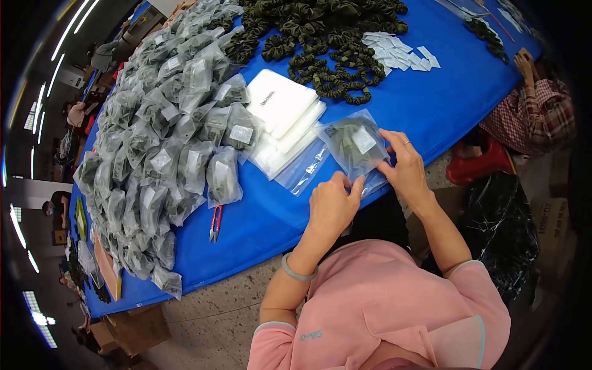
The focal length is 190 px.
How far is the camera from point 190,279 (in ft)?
1.420

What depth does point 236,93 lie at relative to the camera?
0.398 m

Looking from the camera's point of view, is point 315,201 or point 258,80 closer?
point 315,201

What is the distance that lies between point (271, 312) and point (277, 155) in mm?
315

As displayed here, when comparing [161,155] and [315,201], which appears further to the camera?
[161,155]

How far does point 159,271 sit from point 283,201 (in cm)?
44.3

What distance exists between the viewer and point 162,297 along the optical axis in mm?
475

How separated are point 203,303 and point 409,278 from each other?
1702 mm

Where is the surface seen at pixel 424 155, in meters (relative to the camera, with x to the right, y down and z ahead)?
(0.277, -0.068, 0.330)

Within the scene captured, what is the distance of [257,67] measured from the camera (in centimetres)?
43.9

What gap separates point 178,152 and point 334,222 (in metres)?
0.385

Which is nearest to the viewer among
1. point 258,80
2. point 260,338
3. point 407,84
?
point 260,338

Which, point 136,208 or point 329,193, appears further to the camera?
point 136,208

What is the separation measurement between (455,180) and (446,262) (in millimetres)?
939

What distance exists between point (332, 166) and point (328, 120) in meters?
0.097

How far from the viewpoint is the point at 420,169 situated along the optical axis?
26.7cm

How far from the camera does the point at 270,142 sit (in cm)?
40.1

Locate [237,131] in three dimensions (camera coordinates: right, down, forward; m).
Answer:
(-0.123, -0.121, 0.386)

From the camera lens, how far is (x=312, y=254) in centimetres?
28.9

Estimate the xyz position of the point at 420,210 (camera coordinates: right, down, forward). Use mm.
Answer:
(216, 39, 273)

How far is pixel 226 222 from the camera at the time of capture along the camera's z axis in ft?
1.351

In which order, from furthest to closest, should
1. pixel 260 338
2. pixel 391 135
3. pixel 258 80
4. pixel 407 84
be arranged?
pixel 258 80 → pixel 407 84 → pixel 391 135 → pixel 260 338

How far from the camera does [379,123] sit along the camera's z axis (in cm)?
35.4
